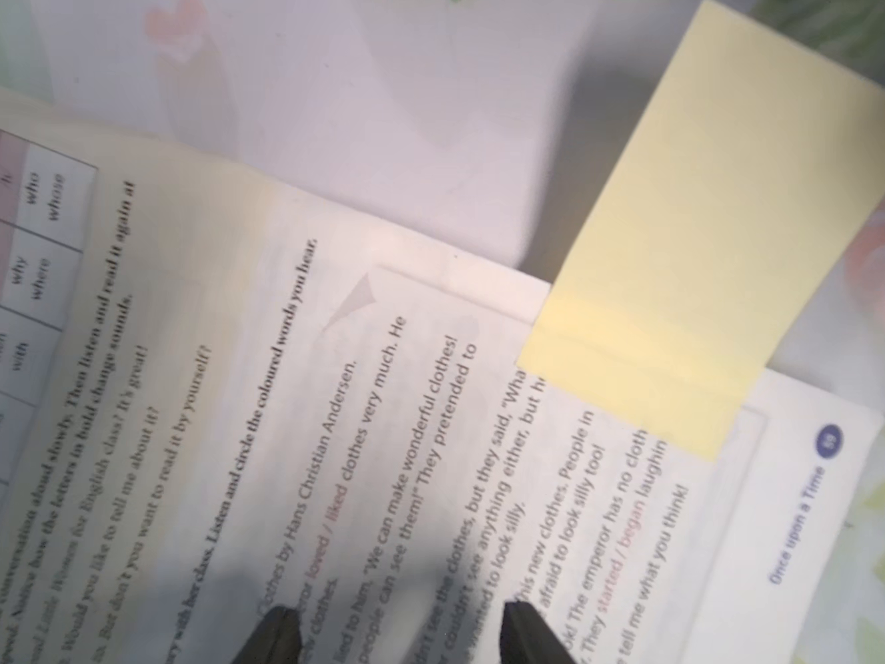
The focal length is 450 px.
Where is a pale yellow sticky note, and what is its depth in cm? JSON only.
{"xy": [771, 146], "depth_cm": 9.9}
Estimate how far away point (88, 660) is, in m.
0.115
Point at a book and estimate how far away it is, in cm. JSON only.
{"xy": [154, 402], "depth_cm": 11.5}
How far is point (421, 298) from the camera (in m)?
0.115
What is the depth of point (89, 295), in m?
0.117
